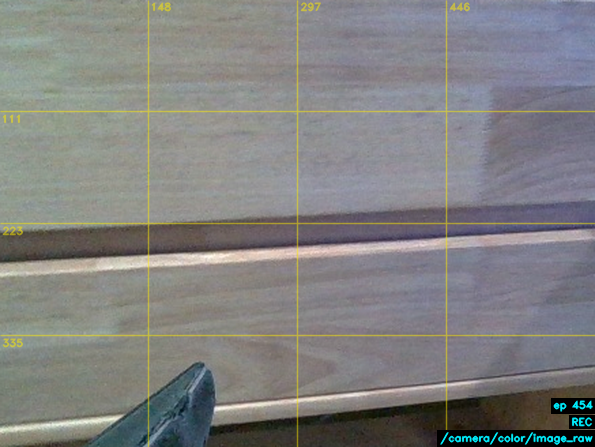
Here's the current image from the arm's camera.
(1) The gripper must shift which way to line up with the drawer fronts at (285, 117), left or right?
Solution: Left.
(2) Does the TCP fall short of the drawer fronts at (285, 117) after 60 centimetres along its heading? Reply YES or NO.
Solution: NO.
